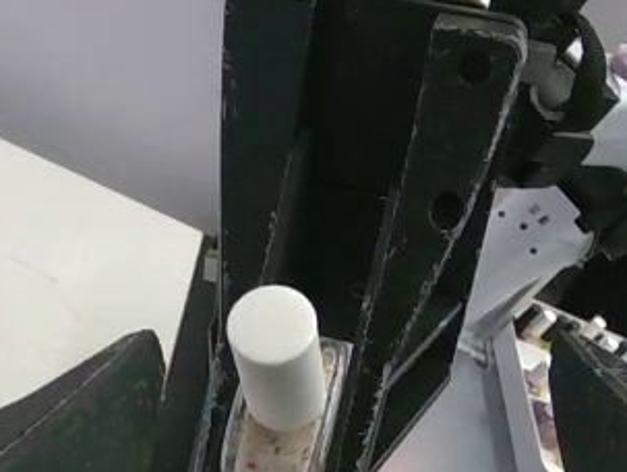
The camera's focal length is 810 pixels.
Looking at this photo, what's the depth of the point at (65,52) (cm)? Don't use digits.
seventy-five centimetres
Nearer to camera: the point at (435,179), or the point at (536,133)?
the point at (435,179)
What depth does the camera see the point at (450,299) at (cm)? Don't use digits.
twenty-two centimetres
